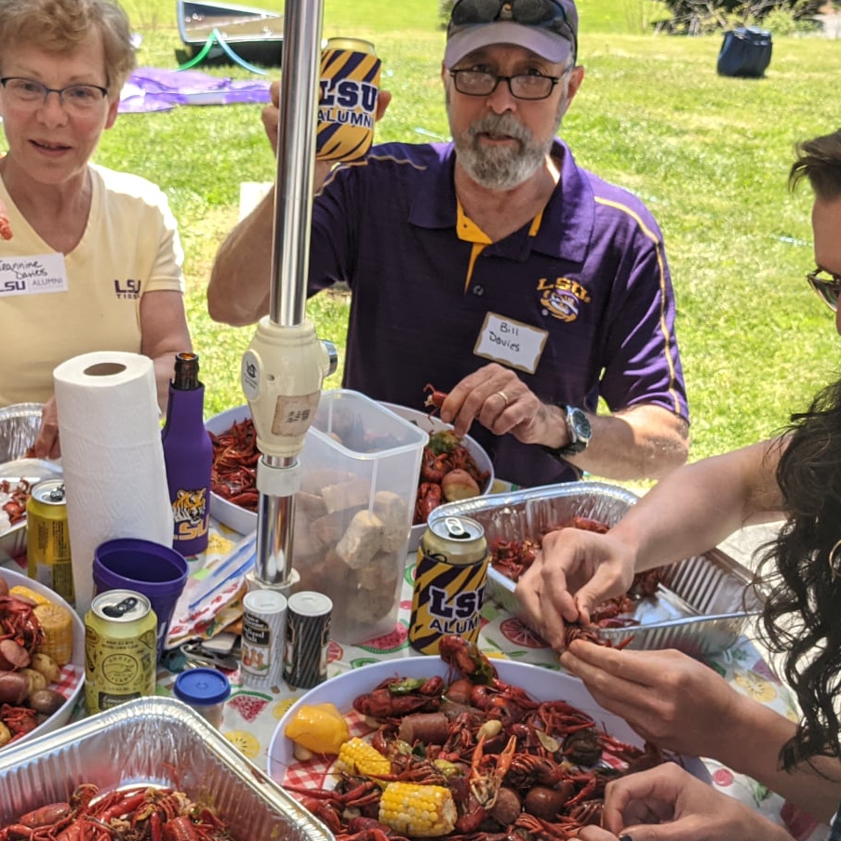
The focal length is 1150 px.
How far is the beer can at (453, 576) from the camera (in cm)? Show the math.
Endpoints: (453, 516), (437, 654)
Actual size ≈ 25.4 cm
Size in pixels = √((453 - 437)² + (654 - 516)²) = 139 px
Depth = focal length × actual size / size in pixels = 1150 × 25.4 / 139 = 210.1 cm
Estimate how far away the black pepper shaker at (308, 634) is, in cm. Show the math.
Endpoints: (311, 590), (304, 689)
Actual size ≈ 17.2 cm
Size in pixels = √((311 - 304)² + (689 - 590)²) = 99 px
Depth = focal length × actual size / size in pixels = 1150 × 17.2 / 99 = 199.8 cm
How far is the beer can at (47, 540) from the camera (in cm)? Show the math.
Endpoints: (53, 478), (64, 600)
Actual size ≈ 24.3 cm
Size in pixels = √((64 - 53)² + (600 - 478)²) = 122 px
Depth = focal length × actual size / size in pixels = 1150 × 24.3 / 122 = 229.1 cm
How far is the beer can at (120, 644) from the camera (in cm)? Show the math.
Endpoints: (120, 589), (121, 703)
Actual size ≈ 18.5 cm
Size in pixels = √((121 - 120)² + (703 - 589)²) = 114 px
Depth = focal length × actual size / size in pixels = 1150 × 18.5 / 114 = 186.6 cm
